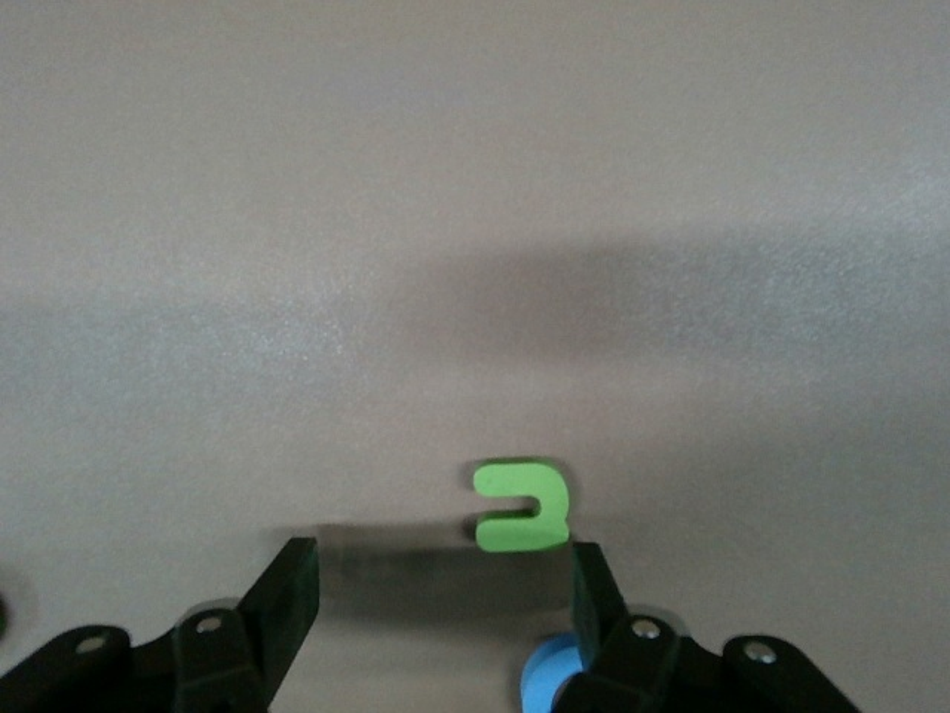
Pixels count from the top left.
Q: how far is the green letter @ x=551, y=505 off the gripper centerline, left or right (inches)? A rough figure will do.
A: 1in right to line up with the green letter @ x=551, y=505.
